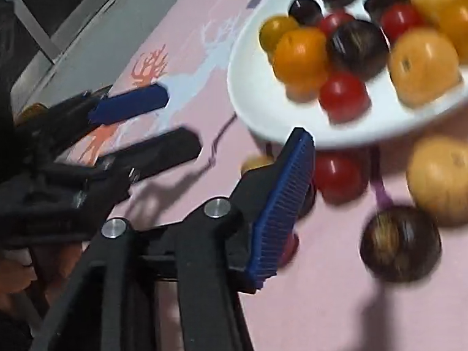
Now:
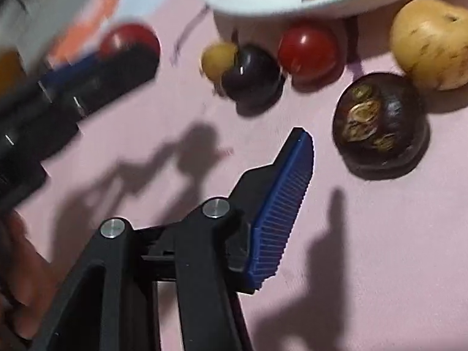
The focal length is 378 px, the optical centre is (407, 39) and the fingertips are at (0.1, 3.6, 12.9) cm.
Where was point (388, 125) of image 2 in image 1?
[406, 247]
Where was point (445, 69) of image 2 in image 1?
[453, 212]
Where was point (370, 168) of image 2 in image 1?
[391, 279]
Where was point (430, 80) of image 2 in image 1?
[440, 215]
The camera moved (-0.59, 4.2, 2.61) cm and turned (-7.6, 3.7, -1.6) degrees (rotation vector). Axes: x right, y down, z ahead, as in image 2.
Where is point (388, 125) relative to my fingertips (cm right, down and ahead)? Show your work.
In image 1: (406, 247)
Lens distortion: too large to triangulate
Estimated depth ≈ 13.7 cm
Right of the camera = (x - centre x) · depth / focal length = (388 - 407) · 13.7 / 378 = -0.7 cm
Down from the camera = (y - centre y) · depth / focal length = (125 - 39) · 13.7 / 378 = 3.1 cm
From the fingertips = (right, down, depth) - fingertips = (-0.7, 3.1, 13.7) - (0.1, 3.6, 12.9) = (-0.8, -0.5, 0.8) cm
If I closed now, would that point be between the fingertips? maybe
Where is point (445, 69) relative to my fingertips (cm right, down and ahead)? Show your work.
In image 1: (453, 212)
Lens distortion: too large to triangulate
Estimated depth ≈ 13.9 cm
Right of the camera = (x - centre x) · depth / focal length = (445 - 407) · 13.9 / 378 = 1.4 cm
Down from the camera = (y - centre y) · depth / focal length = (69 - 39) · 13.9 / 378 = 1.1 cm
From the fingertips = (right, down, depth) - fingertips = (1.4, 1.1, 13.9) - (0.1, 3.6, 12.9) = (1.3, -2.5, 1.0) cm
If I closed now, would that point be between the fingertips? no
